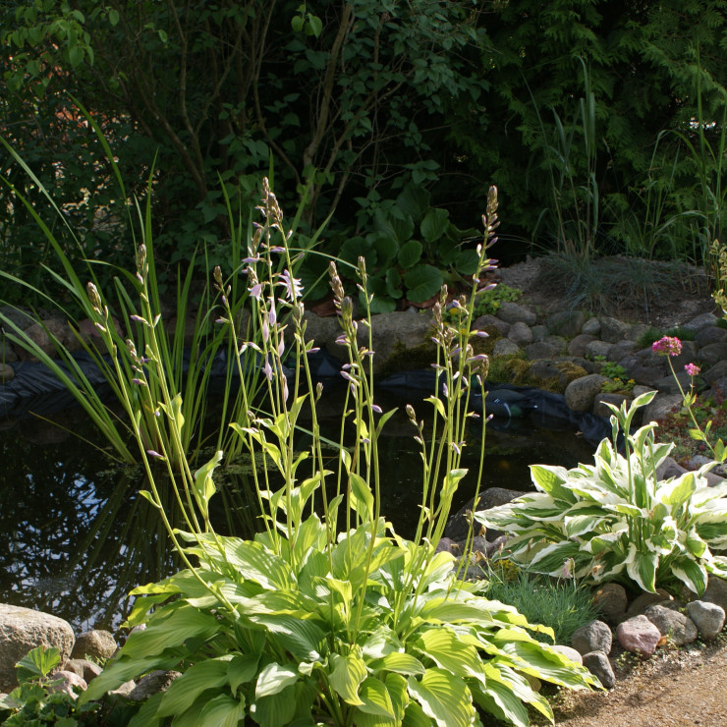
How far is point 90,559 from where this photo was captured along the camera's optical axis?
3.21m

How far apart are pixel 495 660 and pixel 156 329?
2.57m

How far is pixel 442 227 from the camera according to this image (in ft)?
21.6

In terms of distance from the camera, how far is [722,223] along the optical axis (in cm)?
520

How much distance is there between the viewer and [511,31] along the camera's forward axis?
6816 mm

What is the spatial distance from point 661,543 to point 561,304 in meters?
3.78

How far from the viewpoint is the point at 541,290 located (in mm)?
6250

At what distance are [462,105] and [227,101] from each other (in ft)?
6.85

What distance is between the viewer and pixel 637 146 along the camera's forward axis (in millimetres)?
6629

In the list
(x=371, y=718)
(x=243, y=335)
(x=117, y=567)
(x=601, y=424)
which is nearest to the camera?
(x=371, y=718)

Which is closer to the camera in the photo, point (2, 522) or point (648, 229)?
point (2, 522)

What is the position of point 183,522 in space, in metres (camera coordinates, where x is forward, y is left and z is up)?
(3.61, 0.84, -0.74)

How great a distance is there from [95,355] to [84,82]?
3394 mm

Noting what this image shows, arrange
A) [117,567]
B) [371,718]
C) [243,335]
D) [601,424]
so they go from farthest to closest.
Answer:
[243,335] → [601,424] → [117,567] → [371,718]

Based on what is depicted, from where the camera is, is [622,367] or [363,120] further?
[363,120]

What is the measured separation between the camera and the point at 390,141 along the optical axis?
24.4ft

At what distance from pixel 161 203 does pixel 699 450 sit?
15.9 feet

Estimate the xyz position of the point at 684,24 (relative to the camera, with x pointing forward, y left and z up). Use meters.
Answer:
(6.50, -2.69, 2.85)

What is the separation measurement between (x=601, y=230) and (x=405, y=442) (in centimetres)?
336

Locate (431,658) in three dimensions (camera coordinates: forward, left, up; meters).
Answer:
(1.72, -0.15, -0.66)

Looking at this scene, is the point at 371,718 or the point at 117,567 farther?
the point at 117,567

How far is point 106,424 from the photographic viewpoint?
376cm

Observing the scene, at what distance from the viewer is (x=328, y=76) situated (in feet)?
21.0
